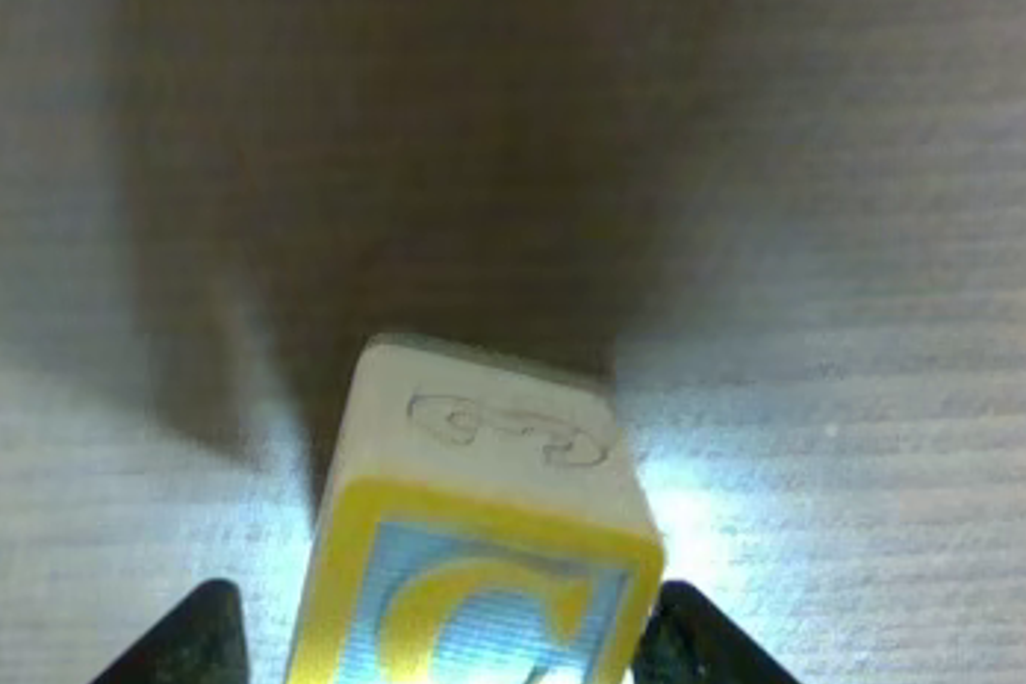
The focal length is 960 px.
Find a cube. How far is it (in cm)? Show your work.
Location: (490, 546)
Endpoints: (319, 531), (651, 600)
Span in the image = sqrt((651 - 319)^2 + (600 - 531)^2) = 339 px
Actual span: about 3.0 cm
Depth = focal length * actual span / span in the image = 960 * 3.0 / 339 = 8.5 cm
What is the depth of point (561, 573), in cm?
8.4
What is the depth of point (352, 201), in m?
0.10
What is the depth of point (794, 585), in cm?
11.8
